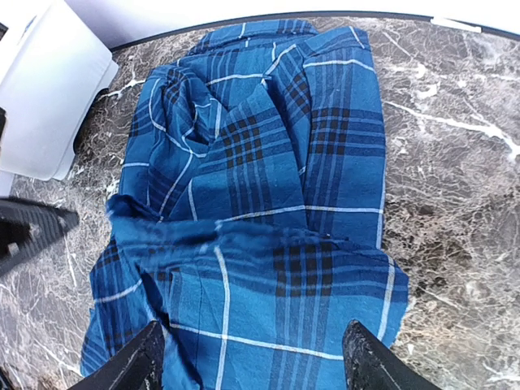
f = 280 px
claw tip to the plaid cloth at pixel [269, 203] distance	13.1 cm
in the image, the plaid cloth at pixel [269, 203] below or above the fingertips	above
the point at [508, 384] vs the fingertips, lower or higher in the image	lower
